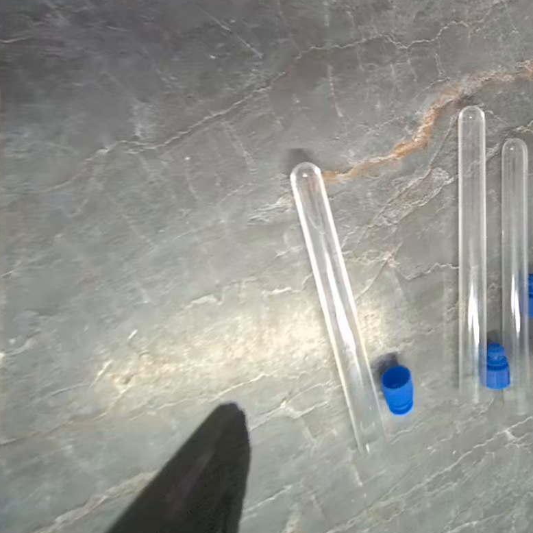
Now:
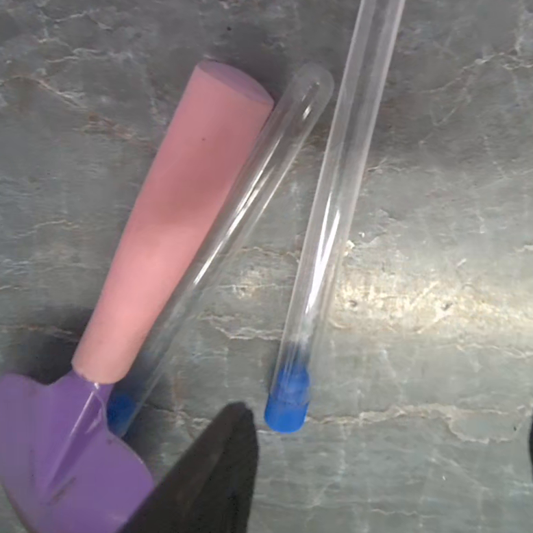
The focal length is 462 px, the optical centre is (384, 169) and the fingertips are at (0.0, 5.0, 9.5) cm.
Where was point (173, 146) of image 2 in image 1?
out of view
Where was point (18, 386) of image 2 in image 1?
out of view
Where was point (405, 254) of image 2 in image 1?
[67, 345]
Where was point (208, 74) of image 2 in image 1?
out of view
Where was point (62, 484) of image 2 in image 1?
out of view
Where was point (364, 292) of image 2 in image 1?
[29, 397]
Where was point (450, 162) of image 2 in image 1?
[95, 247]
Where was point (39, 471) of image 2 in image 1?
out of view
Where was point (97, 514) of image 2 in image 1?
out of view
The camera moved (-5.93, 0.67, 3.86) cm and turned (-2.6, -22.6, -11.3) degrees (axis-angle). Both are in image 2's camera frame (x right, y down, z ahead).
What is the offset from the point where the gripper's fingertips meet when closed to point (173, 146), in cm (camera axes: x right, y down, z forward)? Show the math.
Same point in image 1: out of view, so can't triangulate
Depth ≈ 13.7 cm
Right of the camera = (x - centre x) · depth / focal length = (173 - 384) · 13.7 / 462 = -6.3 cm
Down from the camera = (y - centre y) · depth / focal length = (146 - 169) · 13.7 / 462 = -0.7 cm
Offset = (right, down, depth) - fingertips = (-6.3, -0.7, 13.7) - (0.0, 5.0, 9.5) = (-6.3, -5.7, 4.2) cm
If I closed now, would that point be between the fingertips? no
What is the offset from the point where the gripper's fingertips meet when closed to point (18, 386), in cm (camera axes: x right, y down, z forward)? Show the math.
Same point in image 1: out of view, so can't triangulate
Depth ≈ 15.4 cm
Right of the camera ≈ -12.2 cm
Down from the camera ≈ 6.8 cm
Offset = (right, down, depth) - fingertips = (-12.2, 6.8, 15.4) - (0.0, 5.0, 9.5) = (-12.2, 1.8, 5.9) cm
If I closed now, would that point be between the fingertips? no
